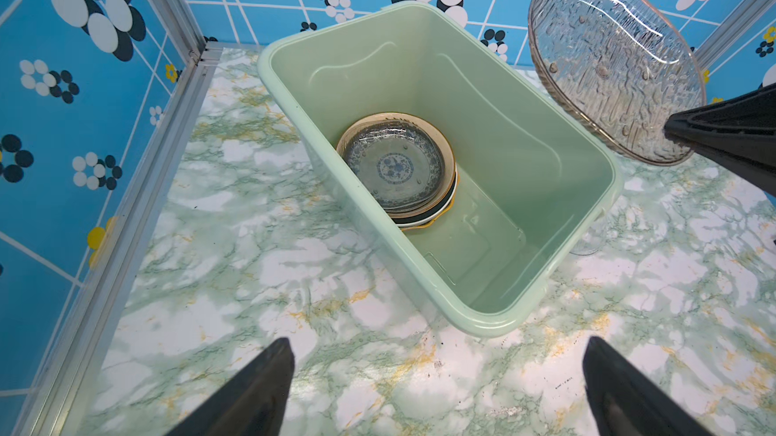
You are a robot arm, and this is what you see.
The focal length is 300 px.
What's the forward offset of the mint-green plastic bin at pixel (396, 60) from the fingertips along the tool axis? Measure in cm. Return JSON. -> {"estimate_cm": 42.3}
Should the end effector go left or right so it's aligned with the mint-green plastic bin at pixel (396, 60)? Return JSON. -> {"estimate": "left"}
